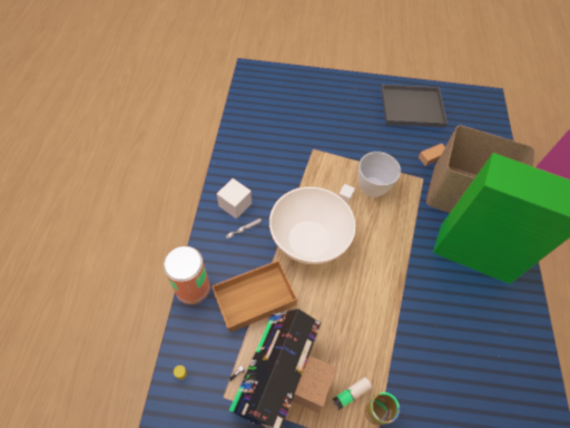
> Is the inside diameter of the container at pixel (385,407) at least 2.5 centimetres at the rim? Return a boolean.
true
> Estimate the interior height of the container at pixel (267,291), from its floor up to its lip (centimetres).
3.1
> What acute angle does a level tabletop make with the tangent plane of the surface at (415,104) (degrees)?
0
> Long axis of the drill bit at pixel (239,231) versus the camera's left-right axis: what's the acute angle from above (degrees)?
31
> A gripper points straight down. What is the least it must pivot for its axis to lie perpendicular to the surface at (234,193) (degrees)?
0
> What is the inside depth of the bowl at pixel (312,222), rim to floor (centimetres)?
6.9
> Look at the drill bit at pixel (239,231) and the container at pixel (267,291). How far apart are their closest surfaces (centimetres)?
9.7
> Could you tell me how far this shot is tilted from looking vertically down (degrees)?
31
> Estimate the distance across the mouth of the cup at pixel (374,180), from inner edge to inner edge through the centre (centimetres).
8.5
